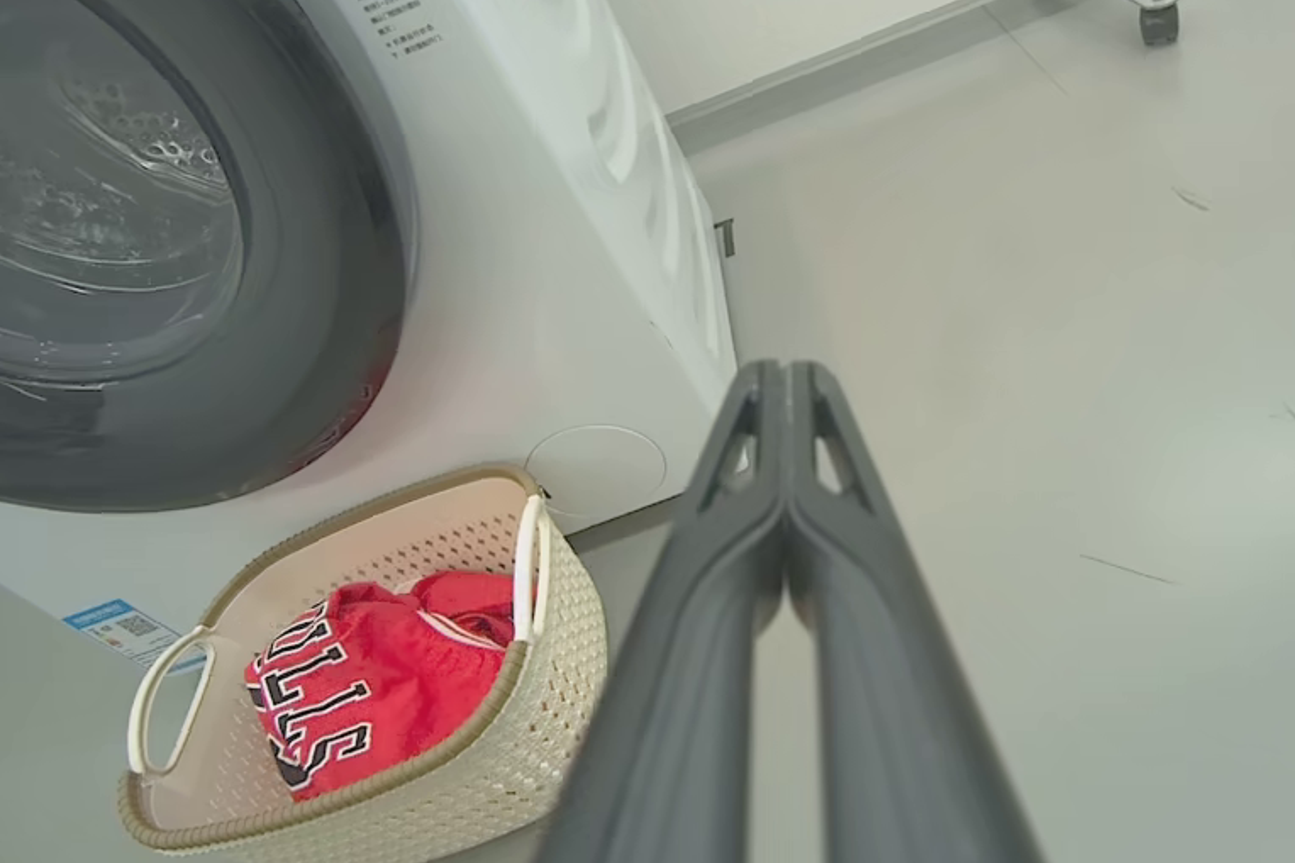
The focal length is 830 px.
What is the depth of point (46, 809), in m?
0.744
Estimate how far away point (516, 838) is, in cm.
54.1
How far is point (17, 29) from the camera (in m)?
0.431
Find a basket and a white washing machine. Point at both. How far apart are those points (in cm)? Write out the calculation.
Basket: at (221, 796), depth ≈ 55.3 cm
White washing machine: at (190, 231), depth ≈ 52.8 cm
Difference in the image plane ≈ 37.9 cm
Depth difference = 55.3 - 52.8 = 2.5 cm
Distance = √(difference in the image plane² + depth difference²) = √(37.9² + 2.5²) = 38.0 cm
